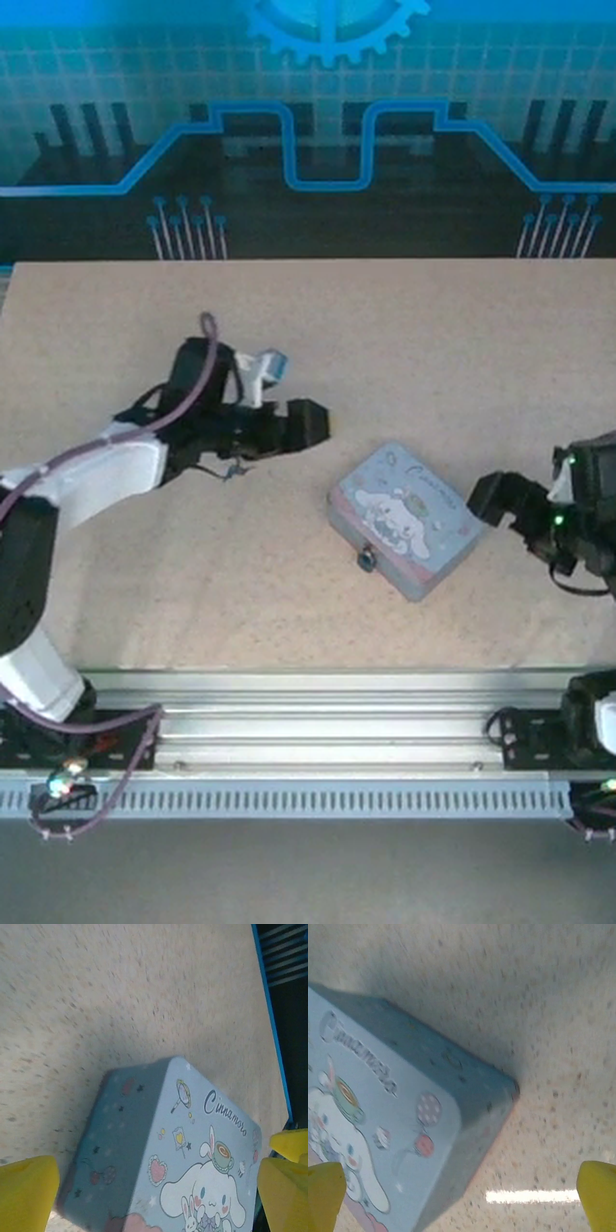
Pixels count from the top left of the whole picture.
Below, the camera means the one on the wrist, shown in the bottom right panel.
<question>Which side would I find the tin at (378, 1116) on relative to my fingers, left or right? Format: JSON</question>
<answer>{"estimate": "left"}</answer>
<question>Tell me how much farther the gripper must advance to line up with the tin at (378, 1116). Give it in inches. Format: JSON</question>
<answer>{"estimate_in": 2}</answer>
